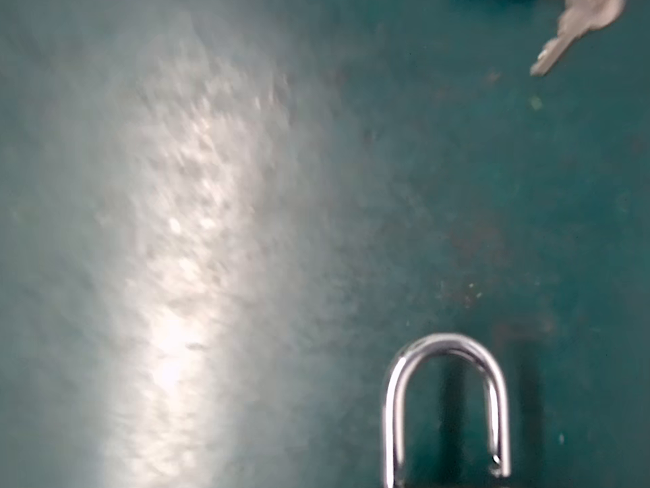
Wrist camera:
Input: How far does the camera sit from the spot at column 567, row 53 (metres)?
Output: 0.108 metres.
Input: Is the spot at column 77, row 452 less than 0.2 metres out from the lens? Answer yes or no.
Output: Yes.
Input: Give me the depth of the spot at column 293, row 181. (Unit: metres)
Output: 0.122 metres.
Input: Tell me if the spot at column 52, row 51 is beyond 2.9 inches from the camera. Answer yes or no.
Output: Yes.
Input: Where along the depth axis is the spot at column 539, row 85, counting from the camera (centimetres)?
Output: 10.9 centimetres.
